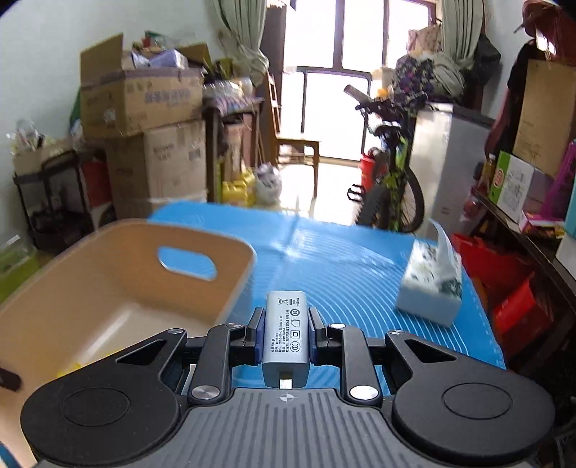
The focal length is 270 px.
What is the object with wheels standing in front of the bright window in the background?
A bicycle

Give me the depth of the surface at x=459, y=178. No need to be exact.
114 centimeters.

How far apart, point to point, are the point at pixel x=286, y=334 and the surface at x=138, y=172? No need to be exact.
97 centimeters.

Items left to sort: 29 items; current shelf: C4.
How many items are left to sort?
29 items

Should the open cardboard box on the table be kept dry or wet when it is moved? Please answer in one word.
Dry

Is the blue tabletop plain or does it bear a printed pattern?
The blue tabletop is plain, without a printed pattern.

